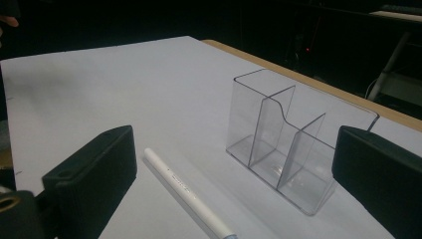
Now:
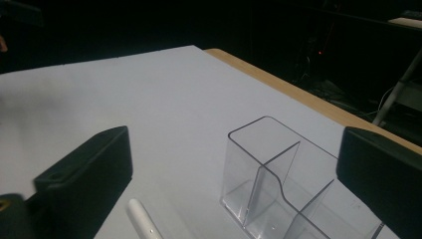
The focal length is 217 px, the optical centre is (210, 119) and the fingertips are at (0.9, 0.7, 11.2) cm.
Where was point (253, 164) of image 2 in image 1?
[257, 98]
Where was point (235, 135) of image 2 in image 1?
[240, 79]
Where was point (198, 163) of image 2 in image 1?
[203, 125]
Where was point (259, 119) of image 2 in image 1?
[259, 70]
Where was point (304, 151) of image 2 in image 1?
[299, 92]
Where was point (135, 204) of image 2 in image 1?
[150, 152]
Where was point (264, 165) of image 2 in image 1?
[267, 97]
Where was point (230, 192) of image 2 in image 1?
[234, 144]
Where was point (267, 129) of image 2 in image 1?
[266, 77]
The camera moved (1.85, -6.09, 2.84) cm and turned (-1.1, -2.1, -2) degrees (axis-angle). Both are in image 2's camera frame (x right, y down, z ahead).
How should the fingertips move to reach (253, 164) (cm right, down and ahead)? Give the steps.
In image 1: (257, 98)
Lens distortion: small
With the camera's turn undone = (257, 98) rotated by (1.1, 2.1, 2) degrees = (266, 95)
Shift in y = 95 − 164 = -69 px
Pixels from centre = 95 − 119 = -24 px
Depth = (focal length × move down − pixels from centre × move ahead) / shift = (217 × (-6.09) − (-24) × 2.84) / (-69) = (-1321.53 − (-68.16)) / (-69) = -1253.37 / (-69) = 18.2 cm
Right of the camera = (x − centre x) × depth / focal length = (253 − 210) × 18.2 / 217 = 3.6 cm
Down from the camera = (y − centre y) × depth / focal length = (164 − 119) × 18.2 / 217 = 3.8 cm
Offset = (right, down, depth) − fingertips = (3.6, 3.8, 18.2) − (0.9, 0.7, 11.2) = (2.7, 3.1, 7.0) cm
Would the fingertips close on that exact spot? no
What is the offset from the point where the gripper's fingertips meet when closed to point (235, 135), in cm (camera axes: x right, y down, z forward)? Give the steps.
In image 1: (240, 79)
Lens distortion: small
With the camera's turn undone = (240, 79) rotated by (1.1, 2.1, 2) degrees = (250, 76)
Shift in y = 76 − 135 = -59 px
Pixels from centre = 76 − 119 = -43 px
Depth = (focal length × move down − pixels from centre × move ahead) / shift = (217 × (-6.09) − (-43) × 2.84) / (-59) = (-1321.53 − (-122.12)) / (-59) = -1199.41 / (-59) = 20.3 cm
Right of the camera = (x − centre x) × depth / focal length = (235 − 210) × 20.3 / 217 = 2.3 cm
Down from the camera = (y − centre y) × depth / focal length = (135 − 119) × 20.3 / 217 = 1.5 cm
Offset = (right, down, depth) − fingertips = (2.3, 1.5, 20.3) − (0.9, 0.7, 11.2) = (1.4, 0.8, 9.1) cm
Would the fingertips close on that exact spot? no
